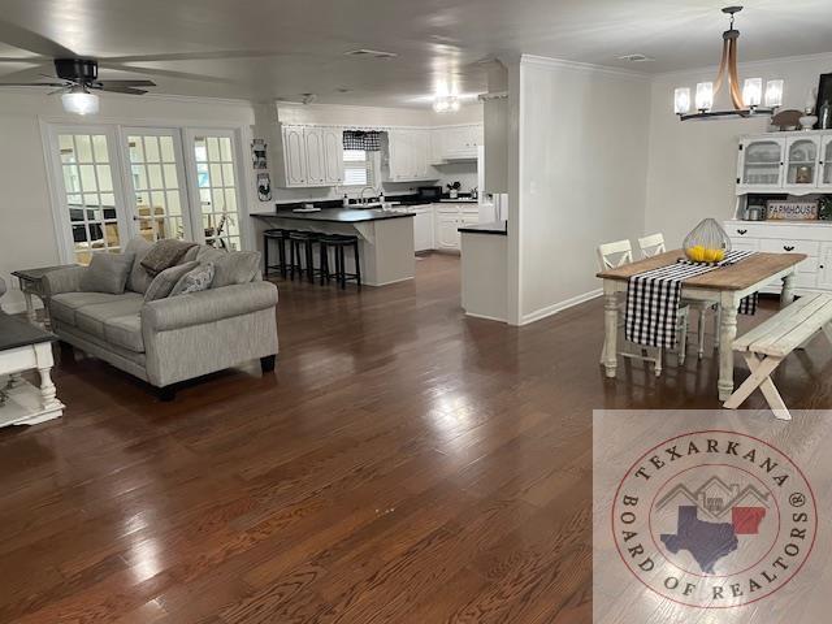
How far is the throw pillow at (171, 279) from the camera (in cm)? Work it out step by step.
Endpoints: (144, 300), (197, 263)
Actual size ≈ 43.2 cm
Size in the image = √((197 − 144)² + (300 − 263)²) = 65 px
Focal length ≈ 630 px
Depth = focal length × actual size / size in the image = 630 × 43.2 / 65 = 418.7 cm
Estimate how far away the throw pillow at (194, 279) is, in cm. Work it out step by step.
Endpoints: (169, 296), (213, 263)
Actual size ≈ 35.8 cm
Size in the image = √((213 − 169)² + (296 − 263)²) = 55 px
Depth = focal length × actual size / size in the image = 630 × 35.8 / 55 = 410.1 cm
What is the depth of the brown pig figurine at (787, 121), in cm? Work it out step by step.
Endpoints: (771, 116), (803, 116)
Actual size ≈ 29.7 cm
Size in the image = 803 − 771 = 32 px
Depth = focal length × actual size / size in the image = 630 × 29.7 / 32 = 584.7 cm
